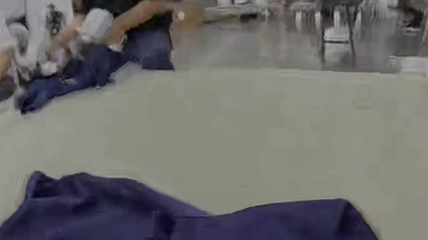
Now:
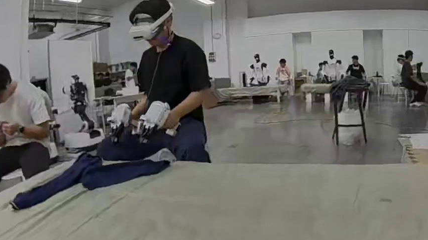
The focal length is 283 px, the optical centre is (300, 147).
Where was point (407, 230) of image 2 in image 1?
[381, 147]
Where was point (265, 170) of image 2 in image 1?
[225, 77]
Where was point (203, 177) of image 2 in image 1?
[158, 85]
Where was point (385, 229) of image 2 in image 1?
[352, 143]
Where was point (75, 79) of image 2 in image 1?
[51, 8]
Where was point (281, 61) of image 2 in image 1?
out of view
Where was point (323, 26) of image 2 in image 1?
out of view
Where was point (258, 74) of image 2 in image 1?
out of view
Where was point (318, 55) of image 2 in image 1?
out of view
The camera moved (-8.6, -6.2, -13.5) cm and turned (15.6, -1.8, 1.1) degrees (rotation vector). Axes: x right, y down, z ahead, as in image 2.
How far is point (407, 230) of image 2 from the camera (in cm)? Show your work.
Same point in image 1: (381, 147)
Lens distortion: too large to triangulate
Estimated depth ≈ 61.0 cm
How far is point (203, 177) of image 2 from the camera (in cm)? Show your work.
Same point in image 1: (158, 85)
Lens distortion: too large to triangulate
Estimated depth ≈ 100.4 cm
